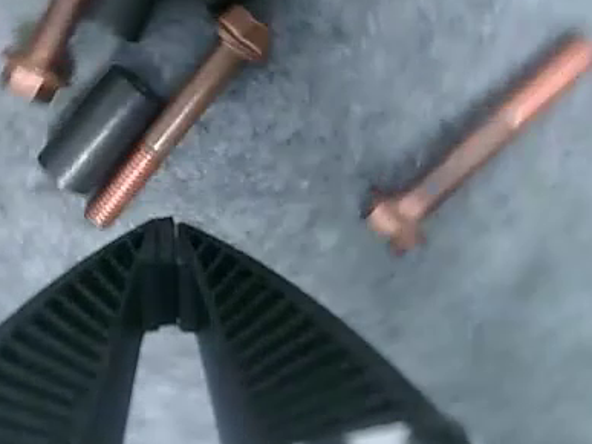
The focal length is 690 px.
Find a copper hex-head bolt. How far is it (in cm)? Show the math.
Location: (393, 216)
Edges: (381, 234), (574, 37)
Span in pixels = sqrt((574 - 381)^2 + (234 - 37)^2) = 276 px
Real span: about 7.3 cm
Distance = focal length * real span / span in pixels = 690 * 7.3 / 276 = 18.2 cm
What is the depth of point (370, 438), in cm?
7.8
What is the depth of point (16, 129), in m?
0.206
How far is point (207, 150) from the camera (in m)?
0.199
